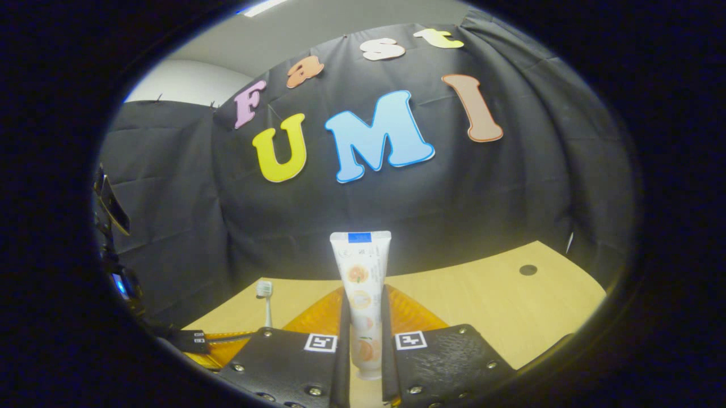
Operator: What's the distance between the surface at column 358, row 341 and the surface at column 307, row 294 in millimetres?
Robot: That's roughly 453 mm.
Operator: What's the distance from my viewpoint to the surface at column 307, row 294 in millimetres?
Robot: I'd estimate 496 mm.
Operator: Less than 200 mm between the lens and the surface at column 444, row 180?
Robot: no
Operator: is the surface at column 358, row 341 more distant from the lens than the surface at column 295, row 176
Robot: no
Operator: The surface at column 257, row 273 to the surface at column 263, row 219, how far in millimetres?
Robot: I get 376 mm.
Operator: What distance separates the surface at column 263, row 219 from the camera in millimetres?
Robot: Maybe 750 mm.
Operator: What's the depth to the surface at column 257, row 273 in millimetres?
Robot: The surface at column 257, row 273 sits about 813 mm away.
